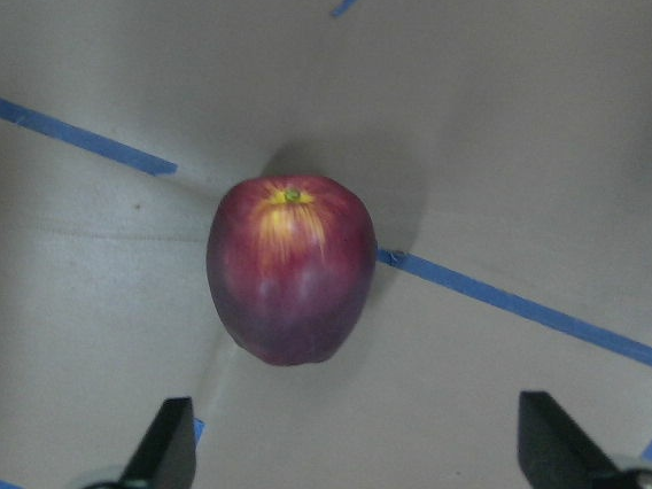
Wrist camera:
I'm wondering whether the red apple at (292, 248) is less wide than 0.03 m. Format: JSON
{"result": false}
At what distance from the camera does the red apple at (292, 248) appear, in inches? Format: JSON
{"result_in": 8.2}
